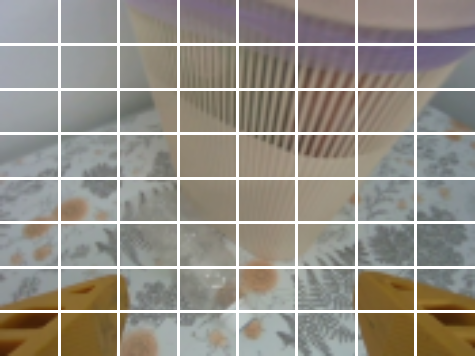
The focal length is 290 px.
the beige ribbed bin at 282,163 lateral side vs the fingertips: right
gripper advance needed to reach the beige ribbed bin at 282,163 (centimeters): 11.2
